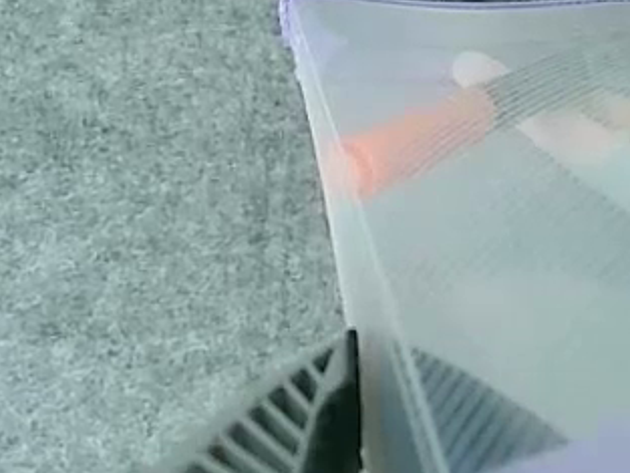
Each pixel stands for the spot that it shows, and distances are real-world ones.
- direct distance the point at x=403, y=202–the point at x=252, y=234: 11.9 centimetres
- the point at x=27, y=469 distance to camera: 28.6 centimetres
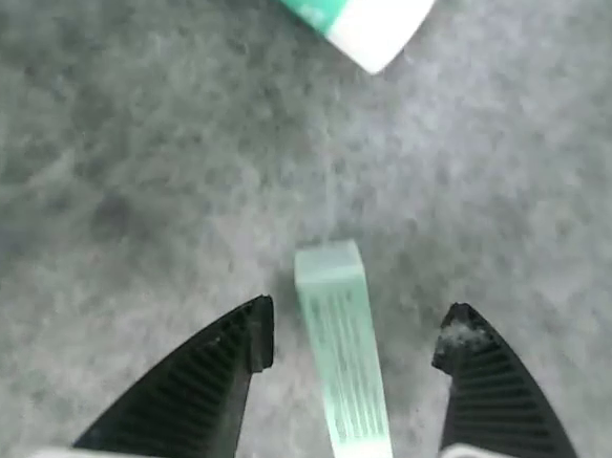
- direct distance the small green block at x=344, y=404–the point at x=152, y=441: 5.8 centimetres
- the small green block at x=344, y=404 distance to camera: 12.5 centimetres
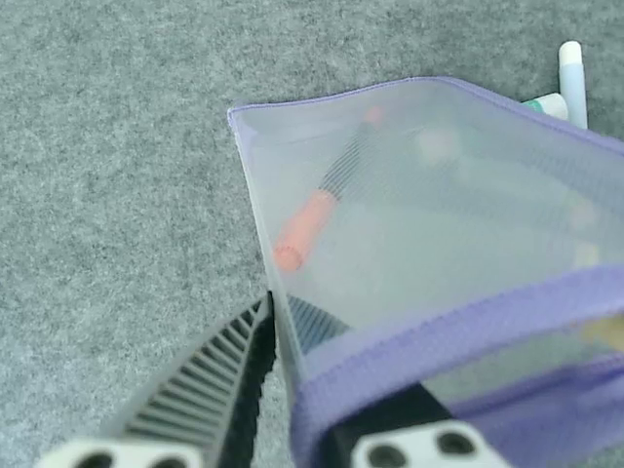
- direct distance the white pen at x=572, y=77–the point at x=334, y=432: 25.8 centimetres
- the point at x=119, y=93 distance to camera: 28.2 centimetres
